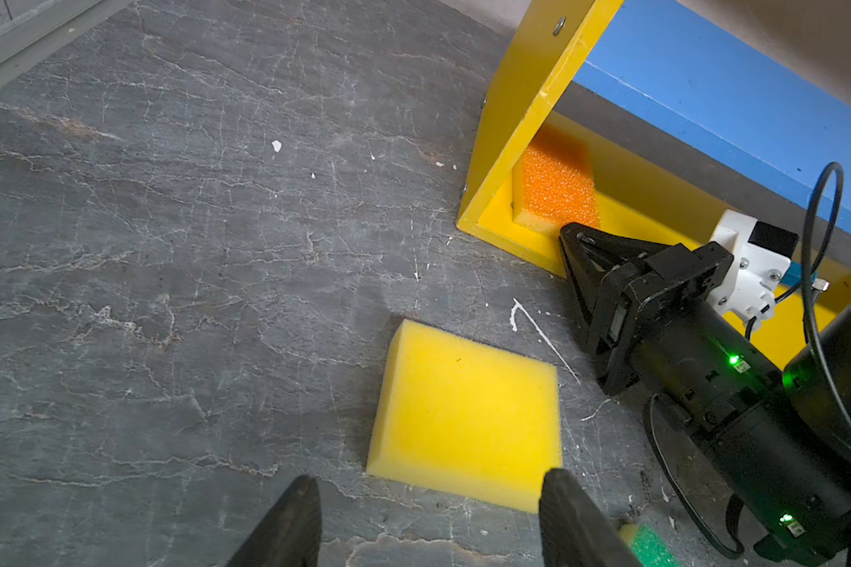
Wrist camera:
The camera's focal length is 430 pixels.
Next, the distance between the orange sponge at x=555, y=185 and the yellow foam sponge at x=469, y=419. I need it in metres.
My estimate is 0.205 metres.
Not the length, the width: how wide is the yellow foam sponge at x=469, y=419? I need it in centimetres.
I'd say 10.1 centimetres.
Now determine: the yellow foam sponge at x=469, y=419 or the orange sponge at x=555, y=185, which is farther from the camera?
Looks like the orange sponge.
